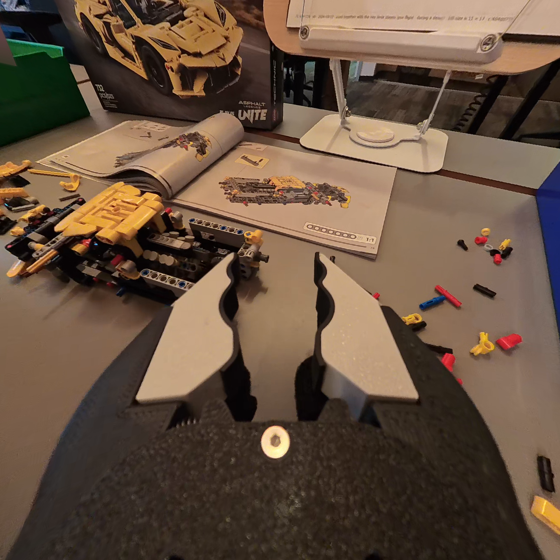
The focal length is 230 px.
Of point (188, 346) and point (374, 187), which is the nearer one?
point (188, 346)

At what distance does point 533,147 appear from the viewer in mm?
383

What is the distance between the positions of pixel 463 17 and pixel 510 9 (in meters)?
0.035

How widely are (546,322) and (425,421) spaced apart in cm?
22.8

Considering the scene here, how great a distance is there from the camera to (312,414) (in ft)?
0.505

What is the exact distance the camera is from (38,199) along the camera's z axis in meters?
0.308

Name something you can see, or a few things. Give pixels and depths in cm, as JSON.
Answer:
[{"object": "white stand", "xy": [375, 142], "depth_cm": 38.6}, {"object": "open instruction booklet", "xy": [272, 194], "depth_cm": 30.7}]

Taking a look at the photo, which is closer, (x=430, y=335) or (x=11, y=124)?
(x=430, y=335)

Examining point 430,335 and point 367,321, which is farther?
point 430,335

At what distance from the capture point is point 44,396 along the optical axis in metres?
0.162

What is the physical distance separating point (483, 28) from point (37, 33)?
4.114ft

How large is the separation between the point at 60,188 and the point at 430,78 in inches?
156.49

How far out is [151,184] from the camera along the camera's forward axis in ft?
0.956

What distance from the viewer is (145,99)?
461 mm

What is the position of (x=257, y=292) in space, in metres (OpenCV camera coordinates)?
(-0.020, 0.012, 0.215)

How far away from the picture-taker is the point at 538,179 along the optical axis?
32.5 cm

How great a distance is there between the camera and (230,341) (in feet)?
0.255

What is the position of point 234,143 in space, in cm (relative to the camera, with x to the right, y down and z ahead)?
(-7.3, -21.9, 37.9)
